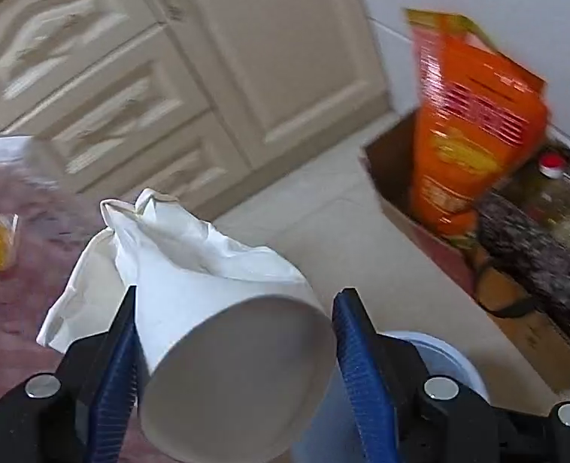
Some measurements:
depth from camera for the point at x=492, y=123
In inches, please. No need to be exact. Around 27 inches.
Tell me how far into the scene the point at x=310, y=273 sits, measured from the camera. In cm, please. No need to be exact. Around 102 centimetres.
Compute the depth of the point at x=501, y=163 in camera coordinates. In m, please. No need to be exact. Around 0.69 metres.
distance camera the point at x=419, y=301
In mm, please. Around 890 millimetres.
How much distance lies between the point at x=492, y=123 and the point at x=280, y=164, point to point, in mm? Around 605 millimetres.
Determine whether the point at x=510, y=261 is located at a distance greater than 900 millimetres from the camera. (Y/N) N.
